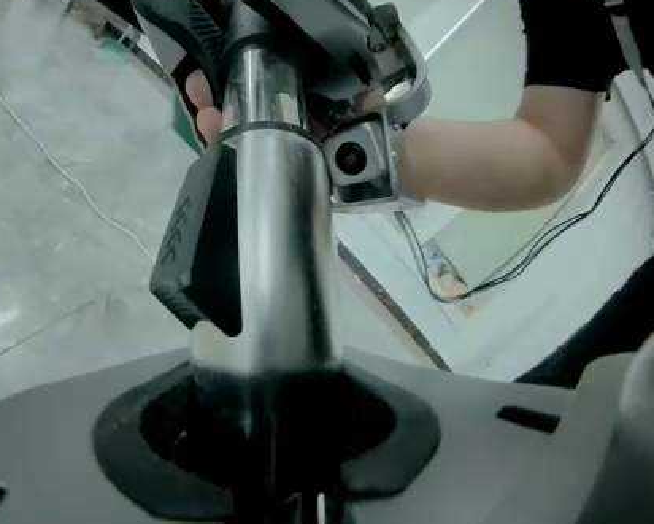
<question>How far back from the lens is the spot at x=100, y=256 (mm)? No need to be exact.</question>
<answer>383</answer>
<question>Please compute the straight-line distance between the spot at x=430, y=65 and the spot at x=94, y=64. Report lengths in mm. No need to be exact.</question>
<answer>2319</answer>
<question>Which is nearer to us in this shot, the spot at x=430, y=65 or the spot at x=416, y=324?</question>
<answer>spot at x=430, y=65</answer>
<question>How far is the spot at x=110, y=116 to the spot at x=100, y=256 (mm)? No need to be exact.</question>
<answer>750</answer>
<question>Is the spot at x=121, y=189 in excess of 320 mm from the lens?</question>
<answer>Yes.</answer>
